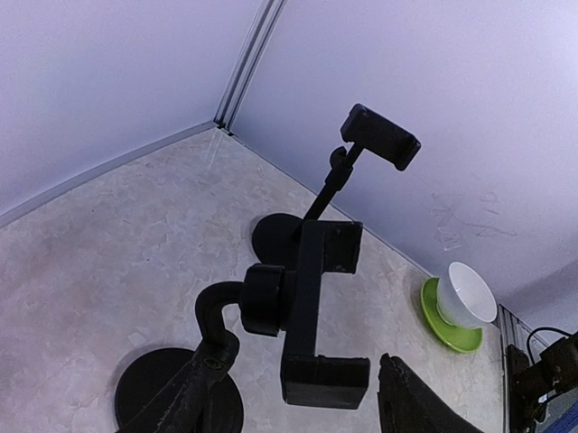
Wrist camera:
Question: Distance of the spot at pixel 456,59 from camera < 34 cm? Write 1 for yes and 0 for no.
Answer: 0

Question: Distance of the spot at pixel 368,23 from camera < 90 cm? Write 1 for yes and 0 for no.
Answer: 1

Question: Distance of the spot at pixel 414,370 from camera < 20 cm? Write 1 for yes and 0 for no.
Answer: 0

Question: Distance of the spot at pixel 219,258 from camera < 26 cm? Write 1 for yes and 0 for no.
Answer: 0

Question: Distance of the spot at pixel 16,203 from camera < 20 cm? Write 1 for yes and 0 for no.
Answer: 0

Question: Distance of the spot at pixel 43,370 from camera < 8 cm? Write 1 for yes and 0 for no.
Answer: 0

